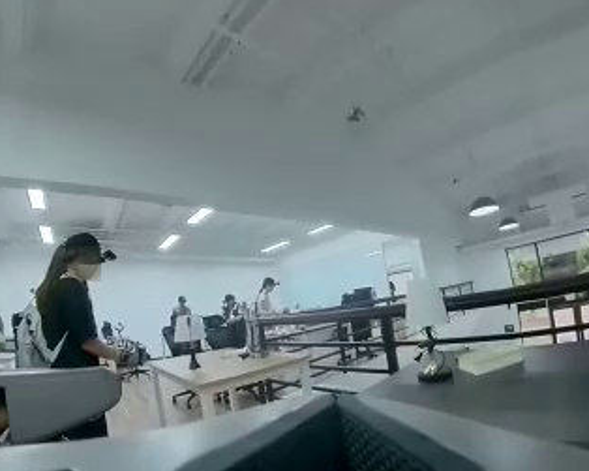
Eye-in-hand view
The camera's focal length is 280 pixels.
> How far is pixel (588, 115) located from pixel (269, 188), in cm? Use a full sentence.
The distance from pixel (588, 115) to pixel (269, 188) is 485.7 cm.
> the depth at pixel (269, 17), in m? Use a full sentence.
Pixel (269, 17) lies at roughly 2.026 m from the camera.
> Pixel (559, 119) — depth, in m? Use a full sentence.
Looking through the camera, pixel (559, 119) is about 2.997 m away.
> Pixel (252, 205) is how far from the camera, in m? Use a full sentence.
From where the picture was taken, pixel (252, 205) is about 2.691 m away.
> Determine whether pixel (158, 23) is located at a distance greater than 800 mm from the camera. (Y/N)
Y.
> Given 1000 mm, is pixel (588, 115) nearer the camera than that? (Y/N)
N.
